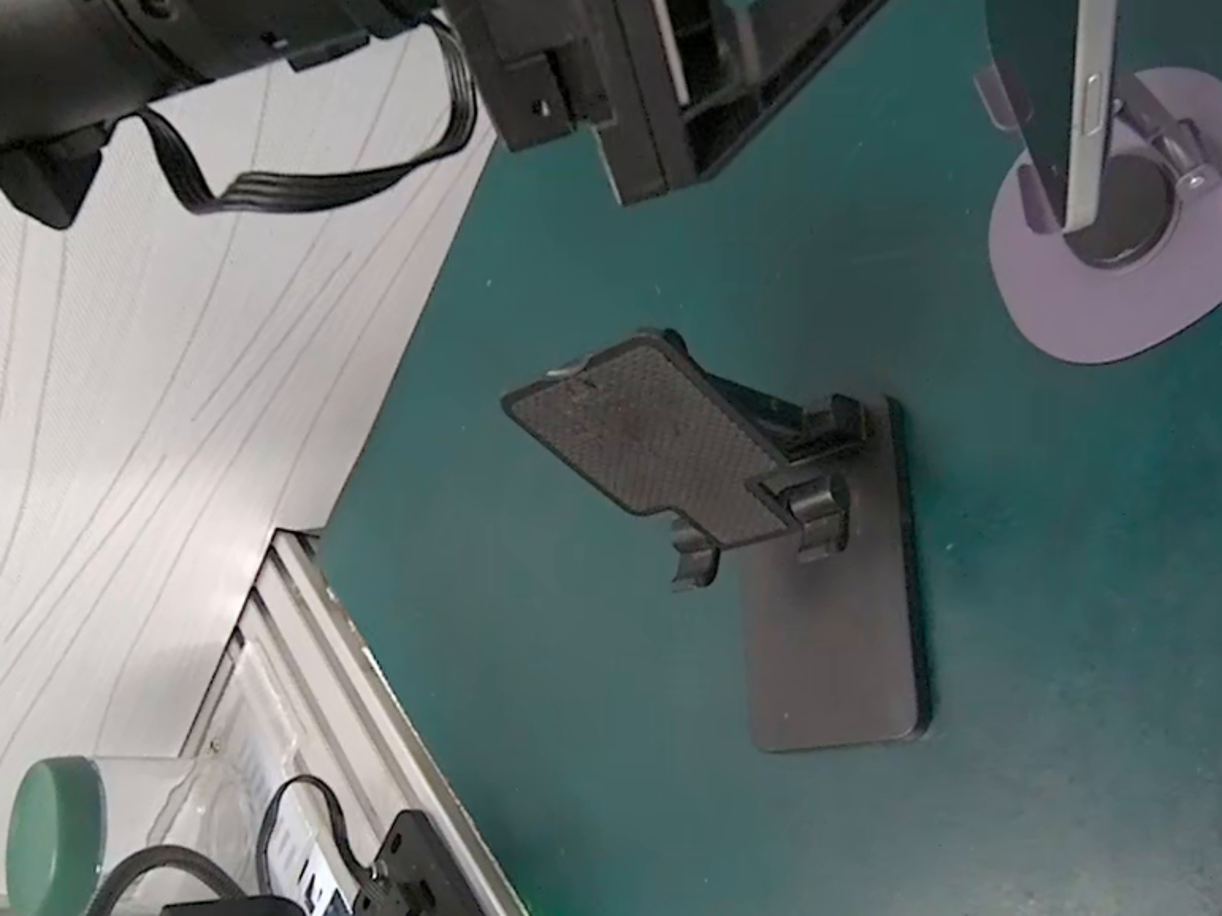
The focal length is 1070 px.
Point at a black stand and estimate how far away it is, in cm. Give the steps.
Pixel: (769, 480)
Edges: (681, 588), (897, 425)
Size in pixels = sqrt((897 - 681)^2 + (588 - 425)^2) = 271 px
Actual size: about 9.2 cm
Distance from the camera = focal length * actual size / size in pixels = 1070 * 9.2 / 271 = 36.3 cm
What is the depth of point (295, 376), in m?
0.627
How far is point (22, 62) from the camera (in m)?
0.184
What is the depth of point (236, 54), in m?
0.191
